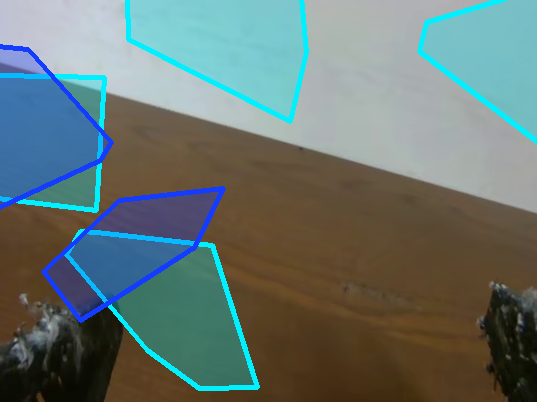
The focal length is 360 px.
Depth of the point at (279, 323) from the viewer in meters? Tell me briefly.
Looks like 0.303 m.

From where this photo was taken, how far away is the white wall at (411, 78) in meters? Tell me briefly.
0.499 m or so.

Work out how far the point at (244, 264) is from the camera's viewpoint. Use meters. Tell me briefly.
It's roughly 0.354 m from the lens.

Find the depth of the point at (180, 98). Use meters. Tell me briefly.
Maybe 0.606 m.

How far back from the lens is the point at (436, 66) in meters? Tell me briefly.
The depth is 0.483 m.

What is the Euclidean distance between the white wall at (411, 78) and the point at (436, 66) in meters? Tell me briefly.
Roughly 0.037 m in a straight line.

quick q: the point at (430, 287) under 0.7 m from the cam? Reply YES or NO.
YES

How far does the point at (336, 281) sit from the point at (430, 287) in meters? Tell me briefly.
I get 0.103 m.

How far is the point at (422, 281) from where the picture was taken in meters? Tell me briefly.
That's 0.375 m.

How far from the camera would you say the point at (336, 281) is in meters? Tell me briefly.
It's roughly 0.355 m from the lens.

